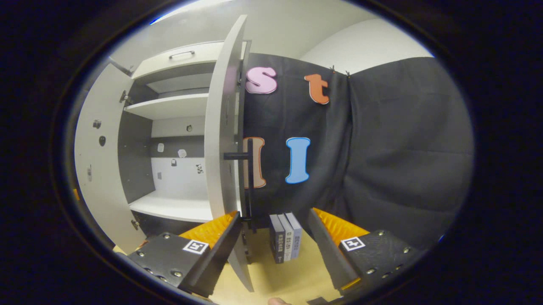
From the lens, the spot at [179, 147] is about 0.553 meters away.
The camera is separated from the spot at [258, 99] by 0.718 meters.
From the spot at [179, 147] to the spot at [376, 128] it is 1.098 meters.
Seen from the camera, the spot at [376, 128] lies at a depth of 0.639 meters.
